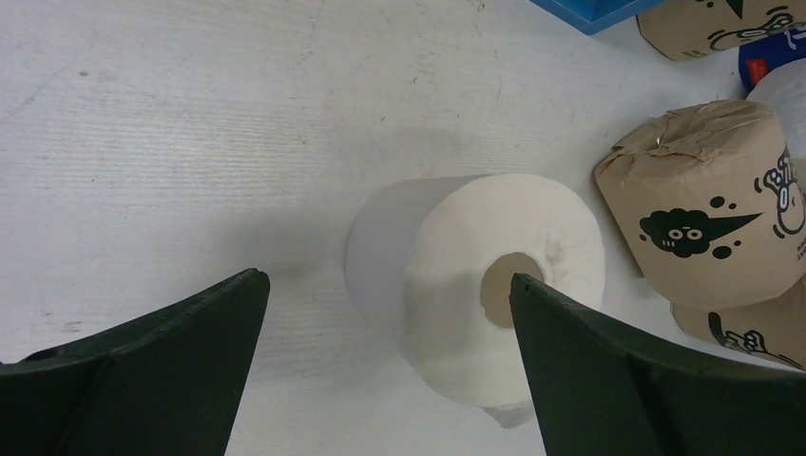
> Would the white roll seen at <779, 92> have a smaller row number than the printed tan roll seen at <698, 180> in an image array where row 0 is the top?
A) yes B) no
A)
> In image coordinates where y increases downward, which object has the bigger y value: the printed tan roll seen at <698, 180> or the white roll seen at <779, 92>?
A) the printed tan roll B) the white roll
A)
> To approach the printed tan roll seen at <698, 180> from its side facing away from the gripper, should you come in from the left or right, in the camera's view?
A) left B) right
B)
